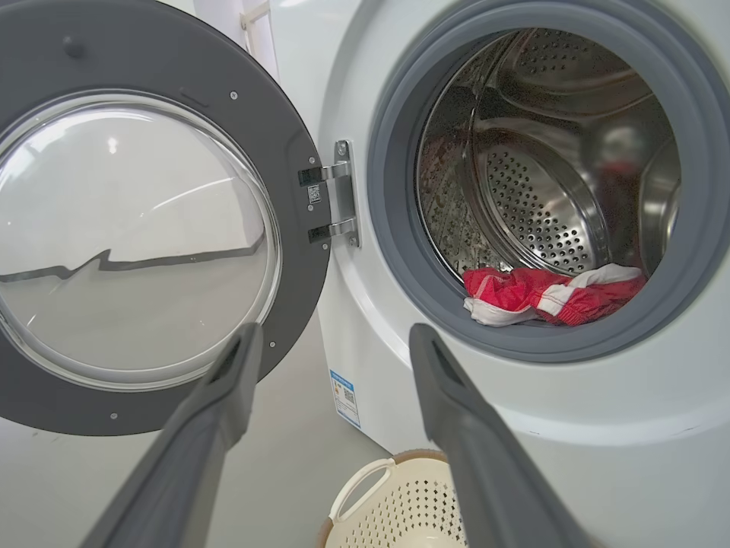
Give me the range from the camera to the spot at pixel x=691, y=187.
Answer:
26.1 cm from the camera.
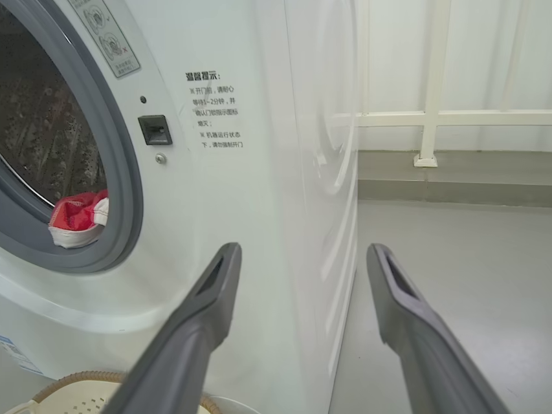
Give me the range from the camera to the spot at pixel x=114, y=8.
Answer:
19.4 cm from the camera.
